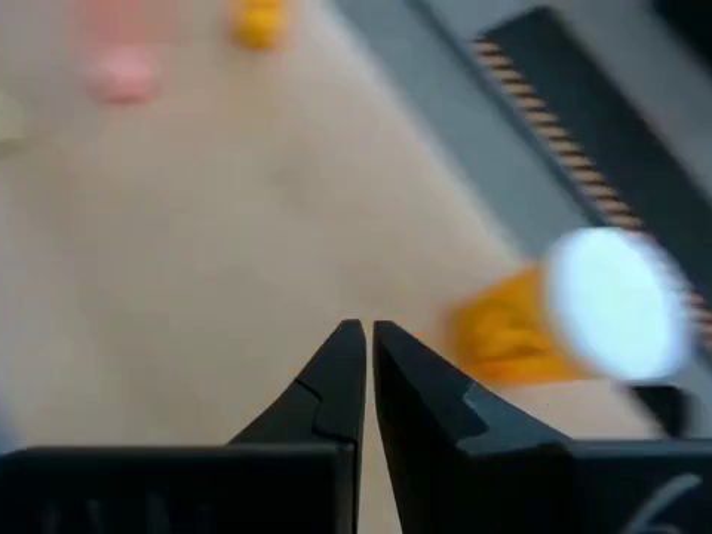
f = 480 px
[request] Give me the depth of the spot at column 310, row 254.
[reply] 7.3 inches
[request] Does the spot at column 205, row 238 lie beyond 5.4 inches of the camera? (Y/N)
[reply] Y
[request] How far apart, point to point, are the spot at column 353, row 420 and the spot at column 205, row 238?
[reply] 5.0 inches
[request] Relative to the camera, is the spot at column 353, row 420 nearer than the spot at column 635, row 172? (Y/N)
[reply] Y
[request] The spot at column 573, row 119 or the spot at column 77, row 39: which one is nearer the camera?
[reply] the spot at column 77, row 39
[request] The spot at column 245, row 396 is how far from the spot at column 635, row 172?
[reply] 73.2 inches
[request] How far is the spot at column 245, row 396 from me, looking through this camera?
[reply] 6.4 inches
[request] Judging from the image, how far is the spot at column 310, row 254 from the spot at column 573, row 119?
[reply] 68.7 inches
